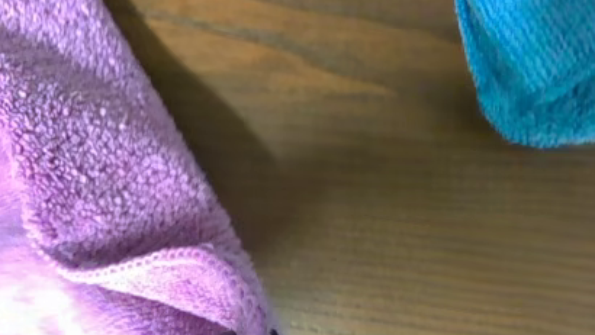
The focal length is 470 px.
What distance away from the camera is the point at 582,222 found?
16.0cm

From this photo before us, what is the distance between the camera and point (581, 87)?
5.94 inches

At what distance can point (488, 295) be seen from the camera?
159 millimetres

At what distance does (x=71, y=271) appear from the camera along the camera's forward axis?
150 mm

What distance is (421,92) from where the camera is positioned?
0.163 meters

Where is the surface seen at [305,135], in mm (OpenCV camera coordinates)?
(2, -11, 164)

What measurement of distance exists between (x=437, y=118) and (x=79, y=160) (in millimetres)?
122

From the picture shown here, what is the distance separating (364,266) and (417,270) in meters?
0.017

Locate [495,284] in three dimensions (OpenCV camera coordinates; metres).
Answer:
(0.064, 0.039, 0.160)

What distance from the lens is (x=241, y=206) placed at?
16.3 centimetres

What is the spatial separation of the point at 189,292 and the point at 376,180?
0.072 m

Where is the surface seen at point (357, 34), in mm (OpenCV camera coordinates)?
(20, -45, 165)

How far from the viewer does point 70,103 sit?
0.157m

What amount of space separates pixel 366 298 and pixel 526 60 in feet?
0.282

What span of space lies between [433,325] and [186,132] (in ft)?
0.349

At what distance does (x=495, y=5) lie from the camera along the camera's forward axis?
0.453ft

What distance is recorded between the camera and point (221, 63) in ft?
0.544

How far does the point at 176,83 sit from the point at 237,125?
0.027 m
